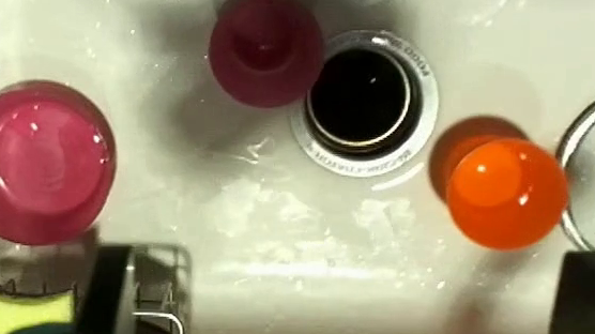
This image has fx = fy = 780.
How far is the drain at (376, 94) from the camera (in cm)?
58.6
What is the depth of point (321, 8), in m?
0.586
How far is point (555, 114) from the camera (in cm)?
58.0
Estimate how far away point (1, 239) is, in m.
0.651
